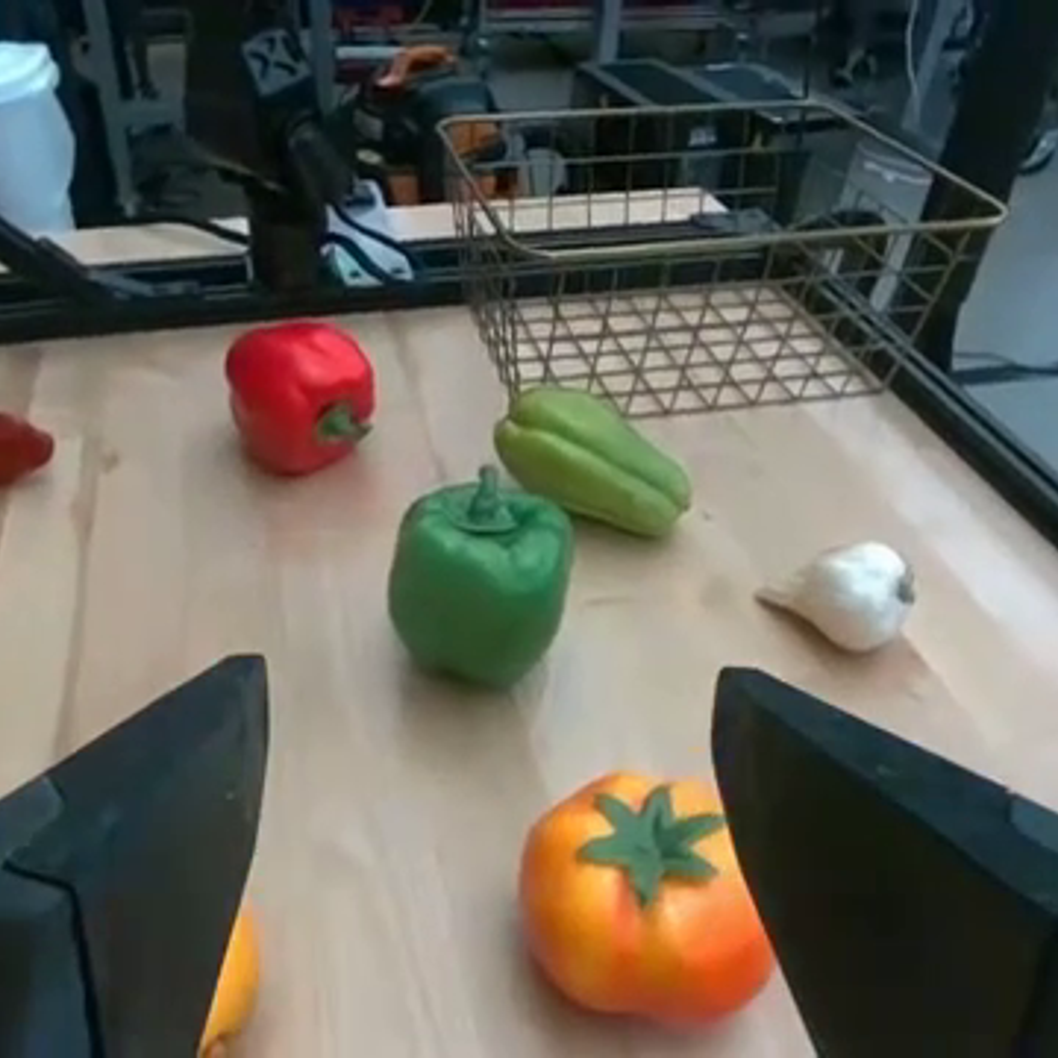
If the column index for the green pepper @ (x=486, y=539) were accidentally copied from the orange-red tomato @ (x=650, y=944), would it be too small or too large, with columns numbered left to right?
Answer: too large
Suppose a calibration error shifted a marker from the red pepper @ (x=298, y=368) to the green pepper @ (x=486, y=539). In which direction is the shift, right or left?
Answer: right
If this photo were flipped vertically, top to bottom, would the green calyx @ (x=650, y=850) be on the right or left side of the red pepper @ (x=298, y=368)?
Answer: right
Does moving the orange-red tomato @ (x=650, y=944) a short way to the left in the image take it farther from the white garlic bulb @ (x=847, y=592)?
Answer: yes
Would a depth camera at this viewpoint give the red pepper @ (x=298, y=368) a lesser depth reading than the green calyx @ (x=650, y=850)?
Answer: no
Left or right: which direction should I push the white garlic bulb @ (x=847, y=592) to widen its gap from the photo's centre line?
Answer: right
